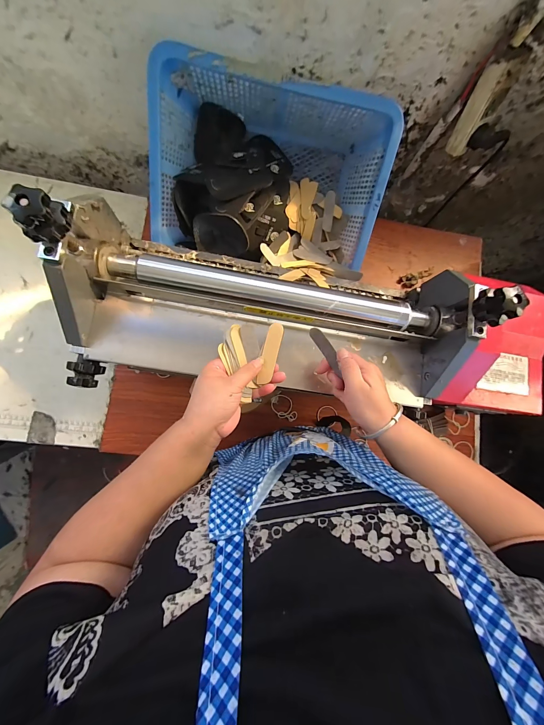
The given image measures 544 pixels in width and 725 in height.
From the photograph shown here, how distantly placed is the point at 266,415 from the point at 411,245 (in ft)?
1.836

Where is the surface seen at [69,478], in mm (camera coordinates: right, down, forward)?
(-938, 538, 1271)

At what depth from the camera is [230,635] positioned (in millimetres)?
150

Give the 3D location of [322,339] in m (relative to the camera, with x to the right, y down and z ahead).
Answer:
(0.065, -0.029, 0.351)

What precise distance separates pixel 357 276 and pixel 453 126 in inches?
12.03

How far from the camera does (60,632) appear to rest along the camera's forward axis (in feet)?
0.493

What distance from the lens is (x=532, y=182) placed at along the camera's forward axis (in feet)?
2.259

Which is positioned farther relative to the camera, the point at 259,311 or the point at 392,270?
the point at 392,270

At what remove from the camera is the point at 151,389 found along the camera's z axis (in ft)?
1.867

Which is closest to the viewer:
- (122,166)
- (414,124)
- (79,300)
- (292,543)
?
(292,543)

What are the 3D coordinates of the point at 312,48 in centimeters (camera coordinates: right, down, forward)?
(6.2, -48.4, 42.4)

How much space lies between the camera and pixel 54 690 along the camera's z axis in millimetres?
134

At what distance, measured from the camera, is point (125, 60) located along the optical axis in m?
0.442

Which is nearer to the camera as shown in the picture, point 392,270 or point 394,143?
point 394,143

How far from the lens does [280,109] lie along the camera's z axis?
1.564 ft

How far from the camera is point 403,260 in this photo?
68.0 cm

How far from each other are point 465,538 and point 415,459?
0.366ft

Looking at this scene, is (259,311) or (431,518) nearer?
(431,518)

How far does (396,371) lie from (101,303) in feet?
1.480

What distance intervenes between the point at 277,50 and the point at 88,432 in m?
0.744

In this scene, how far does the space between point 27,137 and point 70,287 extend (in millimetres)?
542

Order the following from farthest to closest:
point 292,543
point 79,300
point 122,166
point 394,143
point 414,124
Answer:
1. point 122,166
2. point 414,124
3. point 394,143
4. point 79,300
5. point 292,543

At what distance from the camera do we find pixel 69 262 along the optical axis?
31.6 cm
